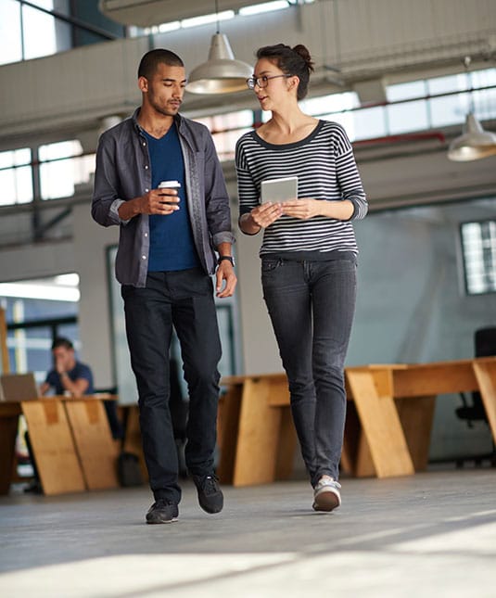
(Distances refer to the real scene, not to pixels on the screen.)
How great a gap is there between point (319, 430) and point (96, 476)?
543 centimetres

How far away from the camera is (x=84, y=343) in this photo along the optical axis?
1213cm

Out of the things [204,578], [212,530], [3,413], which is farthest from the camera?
[3,413]

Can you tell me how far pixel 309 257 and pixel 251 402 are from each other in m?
3.92

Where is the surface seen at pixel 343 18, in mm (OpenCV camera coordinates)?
(812, -2389, 9352)

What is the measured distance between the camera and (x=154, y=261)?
3.30 m

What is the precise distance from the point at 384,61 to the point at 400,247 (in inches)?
96.8

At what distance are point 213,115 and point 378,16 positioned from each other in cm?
204

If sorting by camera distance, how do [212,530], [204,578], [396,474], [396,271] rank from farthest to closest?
[396,271], [396,474], [212,530], [204,578]

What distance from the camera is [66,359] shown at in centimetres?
895

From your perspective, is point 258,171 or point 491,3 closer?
point 258,171

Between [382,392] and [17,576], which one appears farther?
[382,392]

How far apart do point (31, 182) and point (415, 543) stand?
14.1 m

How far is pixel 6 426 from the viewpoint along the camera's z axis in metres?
8.48

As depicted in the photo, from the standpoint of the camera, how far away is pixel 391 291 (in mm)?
11102

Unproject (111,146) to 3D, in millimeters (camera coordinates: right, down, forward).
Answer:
(-420, -469, 3391)

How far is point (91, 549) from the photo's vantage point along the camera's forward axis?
2418mm

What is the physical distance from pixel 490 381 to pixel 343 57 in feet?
11.6

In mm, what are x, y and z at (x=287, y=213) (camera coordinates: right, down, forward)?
(118, -251, 3242)

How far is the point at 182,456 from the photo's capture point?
34.8 ft

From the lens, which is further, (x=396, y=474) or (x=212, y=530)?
(x=396, y=474)

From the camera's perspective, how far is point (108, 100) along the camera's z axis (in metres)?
10.3

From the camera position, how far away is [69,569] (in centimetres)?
203
